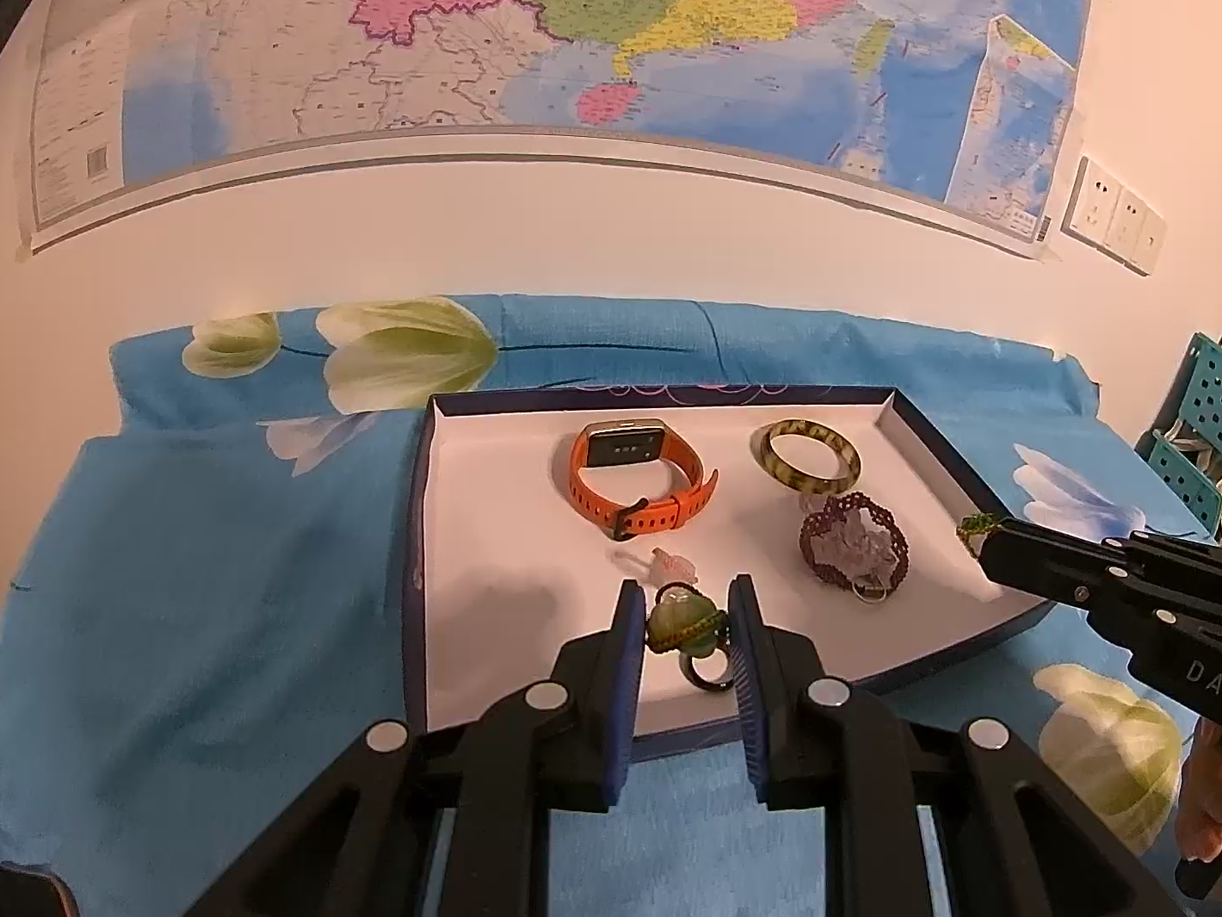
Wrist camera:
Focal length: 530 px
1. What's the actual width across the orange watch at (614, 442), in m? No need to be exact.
About 0.07 m.
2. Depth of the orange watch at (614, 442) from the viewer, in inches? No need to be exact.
About 10 in.
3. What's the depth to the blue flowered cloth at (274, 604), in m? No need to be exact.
About 0.17 m.
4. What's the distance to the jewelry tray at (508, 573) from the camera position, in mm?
About 211 mm.
